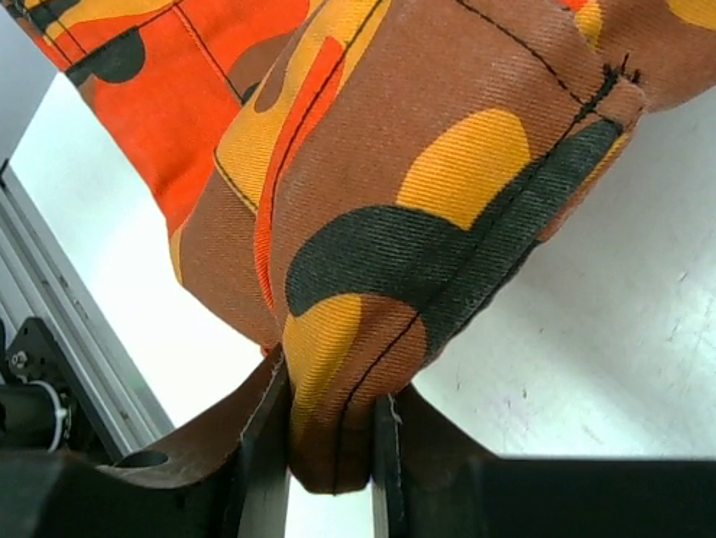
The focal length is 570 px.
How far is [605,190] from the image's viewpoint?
0.282 m

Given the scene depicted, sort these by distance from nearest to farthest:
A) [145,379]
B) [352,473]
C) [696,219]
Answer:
1. [352,473]
2. [696,219]
3. [145,379]

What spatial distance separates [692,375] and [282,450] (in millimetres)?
228

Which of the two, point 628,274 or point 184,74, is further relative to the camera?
point 628,274

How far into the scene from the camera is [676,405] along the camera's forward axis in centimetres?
25.3

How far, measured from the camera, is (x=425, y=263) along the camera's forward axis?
93mm

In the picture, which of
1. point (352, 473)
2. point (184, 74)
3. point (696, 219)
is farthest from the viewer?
point (696, 219)

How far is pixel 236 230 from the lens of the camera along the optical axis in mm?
151

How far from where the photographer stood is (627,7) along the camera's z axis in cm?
8.5

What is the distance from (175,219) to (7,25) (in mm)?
494

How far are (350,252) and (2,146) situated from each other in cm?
67.1

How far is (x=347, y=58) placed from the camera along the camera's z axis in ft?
0.328

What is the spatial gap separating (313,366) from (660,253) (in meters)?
0.222

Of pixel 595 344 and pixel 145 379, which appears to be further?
pixel 145 379

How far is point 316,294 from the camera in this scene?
10.1cm

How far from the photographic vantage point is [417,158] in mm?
90

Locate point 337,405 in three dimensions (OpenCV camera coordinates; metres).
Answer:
(-0.004, 0.026, 0.105)

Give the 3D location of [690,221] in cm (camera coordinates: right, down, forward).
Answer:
(15.4, -2.2, 26.1)

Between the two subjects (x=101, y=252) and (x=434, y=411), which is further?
(x=101, y=252)

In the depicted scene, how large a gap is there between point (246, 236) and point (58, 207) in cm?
45.2

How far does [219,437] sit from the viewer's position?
3.30 inches

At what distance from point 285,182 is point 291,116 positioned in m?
0.014

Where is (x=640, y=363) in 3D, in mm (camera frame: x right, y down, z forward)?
(133, 45, 263)
